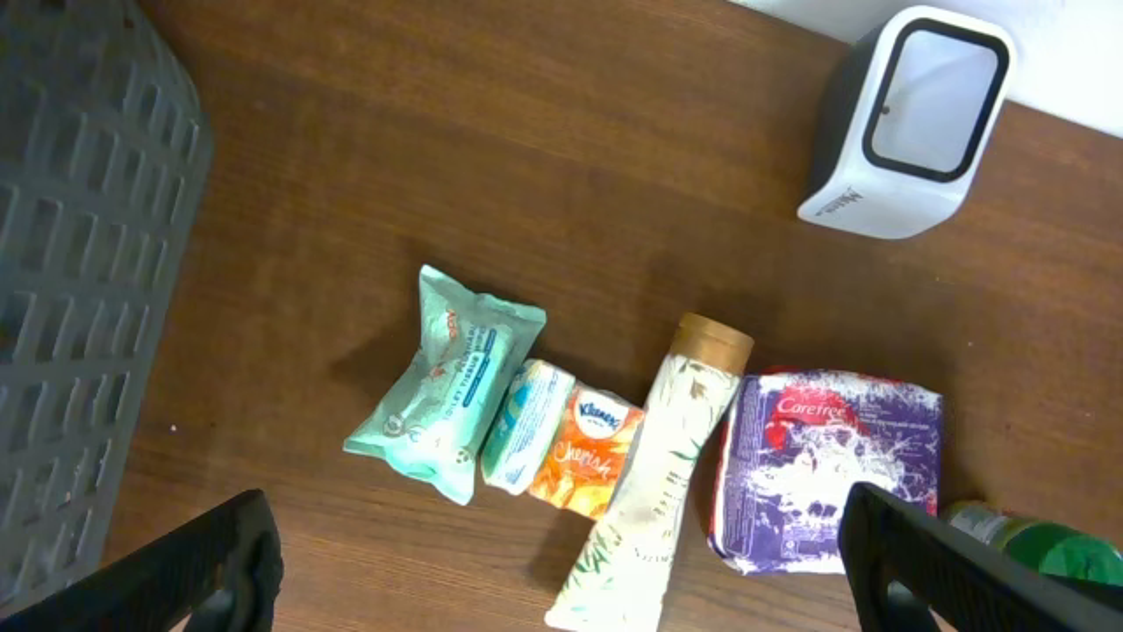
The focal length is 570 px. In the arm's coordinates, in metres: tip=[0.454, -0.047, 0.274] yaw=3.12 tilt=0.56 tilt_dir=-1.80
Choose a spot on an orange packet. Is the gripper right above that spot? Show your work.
Orange packet: at (579, 473)
Where the gripper would land: (507, 413)
Offset right in the picture ~ 0.045 m
Offset up in the picture ~ -0.037 m
Picture right, in the arm's axes = (cos(yaw), sin(yaw)) = (cos(3.12), sin(3.12)) = (-1.000, 0.022)
Picture up, in the arm's axes = (-sin(yaw), cos(yaw)) = (-0.022, -1.000)
Move = offset right * picture right + offset up * picture up = 0.045 * (-1.000, 0.022) + (-0.037) * (-0.022, -1.000) = (-0.044, 0.038) m
Target = tip + move = (0.454, -0.047) + (-0.044, 0.038) = (0.410, -0.009) m
Distance to move = sqrt((-0.044)**2 + 0.038**2) = 0.058 m
Lined up (within 0.02 m)? 0.058 >= 0.02, so no
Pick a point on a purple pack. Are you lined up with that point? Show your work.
Purple pack: at (829, 429)
Where the gripper would land: (507, 413)
Offset right in the picture ~ 0.188 m
Offset up in the picture ~ -0.008 m
Picture right, in the arm's axes = (cos(yaw), sin(yaw)) = (cos(3.12), sin(3.12)) = (-1.000, 0.022)
Picture up, in the arm's axes = (-sin(yaw), cos(yaw)) = (-0.022, -1.000)
Move = offset right * picture right + offset up * picture up = 0.188 * (-1.000, 0.022) + (-0.008) * (-0.022, -1.000) = (-0.188, 0.012) m
Target = tip + move = (0.454, -0.047) + (-0.188, 0.012) = (0.266, -0.035) m
Distance to move = sqrt((-0.188)**2 + 0.012**2) = 0.188 m
Lined up (within 0.02 m)? 0.188 >= 0.02, so no
